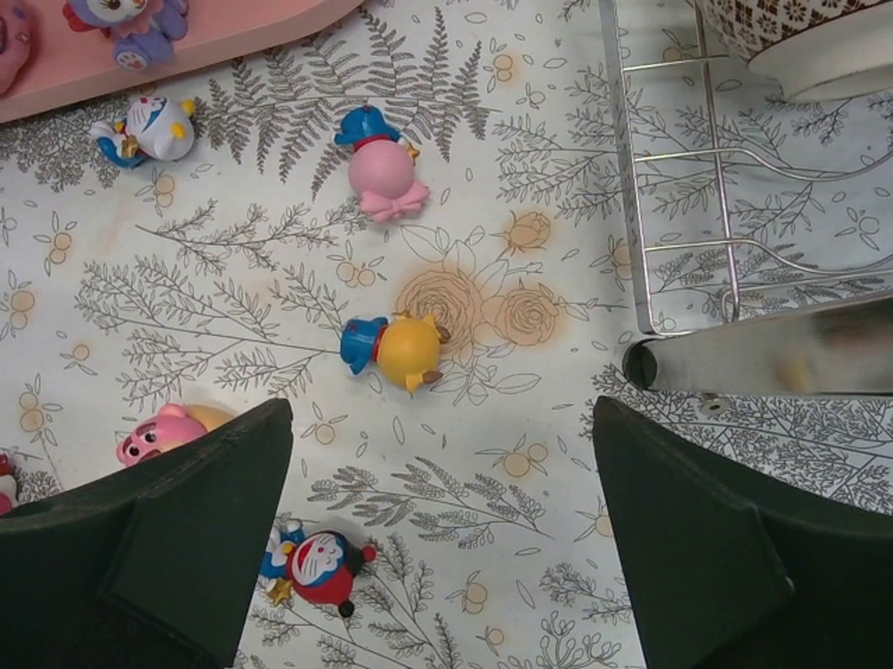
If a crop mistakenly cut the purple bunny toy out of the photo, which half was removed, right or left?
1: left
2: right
1: left
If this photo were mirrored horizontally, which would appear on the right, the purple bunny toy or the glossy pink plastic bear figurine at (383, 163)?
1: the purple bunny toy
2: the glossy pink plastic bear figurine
1: the purple bunny toy
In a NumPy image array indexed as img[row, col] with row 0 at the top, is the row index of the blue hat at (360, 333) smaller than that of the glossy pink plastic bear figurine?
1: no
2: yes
1: no
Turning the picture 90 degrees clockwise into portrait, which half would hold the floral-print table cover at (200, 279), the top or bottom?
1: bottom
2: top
2: top
